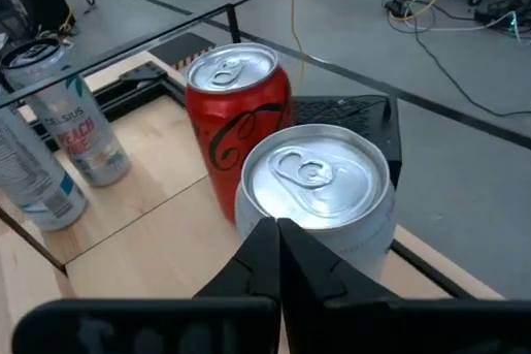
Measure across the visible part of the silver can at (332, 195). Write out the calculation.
Physical size ≈ 6.0 cm
Opposite edges: (242, 167), (393, 214)
Size in the image = √((393 - 242)² + (214 - 167)²) = 158 px
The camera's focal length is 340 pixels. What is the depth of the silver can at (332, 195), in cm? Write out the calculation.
Distance from the camera = focal length · physical size / size in the image = 340 · 6.0 / 158 = 12.9 cm
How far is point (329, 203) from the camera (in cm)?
12.2
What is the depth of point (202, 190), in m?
0.298
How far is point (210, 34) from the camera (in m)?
2.758
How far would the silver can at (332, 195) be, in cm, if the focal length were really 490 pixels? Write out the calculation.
Distance from the camera = focal length · physical size / size in the image = 490 · 6.0 / 158 = 18.6 cm
